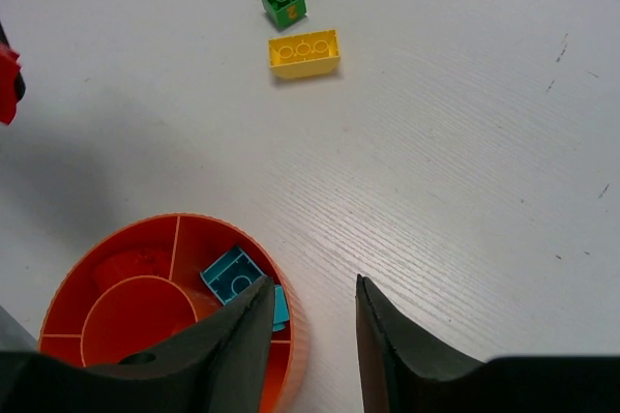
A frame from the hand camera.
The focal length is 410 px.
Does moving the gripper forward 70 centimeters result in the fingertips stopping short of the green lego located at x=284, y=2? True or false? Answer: false
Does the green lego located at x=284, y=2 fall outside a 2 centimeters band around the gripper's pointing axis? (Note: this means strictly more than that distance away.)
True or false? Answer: true
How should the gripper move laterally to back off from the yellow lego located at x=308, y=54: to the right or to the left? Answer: right
